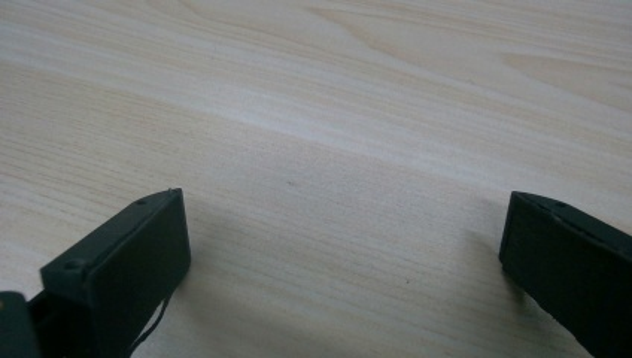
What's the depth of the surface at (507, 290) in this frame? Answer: 9.7 centimeters
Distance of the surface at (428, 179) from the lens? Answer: 11.3 centimeters
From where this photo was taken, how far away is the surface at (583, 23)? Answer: 15.0 centimeters
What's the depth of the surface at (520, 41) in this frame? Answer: 14.5 centimeters
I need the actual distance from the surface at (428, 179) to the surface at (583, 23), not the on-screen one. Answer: 11.8 centimeters
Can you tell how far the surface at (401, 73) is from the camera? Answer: 13.5 centimeters
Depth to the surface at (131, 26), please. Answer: 14.7 centimeters
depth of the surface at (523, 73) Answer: 13.6 centimeters
